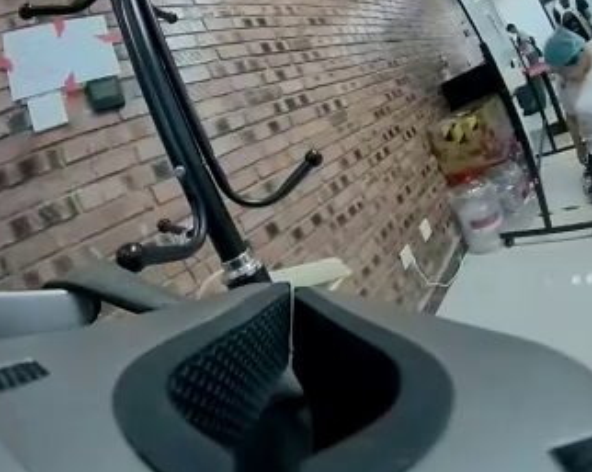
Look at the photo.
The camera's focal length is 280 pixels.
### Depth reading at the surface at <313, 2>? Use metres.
0.965

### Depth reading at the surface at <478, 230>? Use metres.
1.482

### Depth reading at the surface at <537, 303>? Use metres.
1.021

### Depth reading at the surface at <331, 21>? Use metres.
1.029

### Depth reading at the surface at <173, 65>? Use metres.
0.253

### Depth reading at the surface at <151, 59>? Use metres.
0.237

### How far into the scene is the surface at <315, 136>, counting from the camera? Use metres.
0.945

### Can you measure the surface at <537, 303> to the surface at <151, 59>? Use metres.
1.529

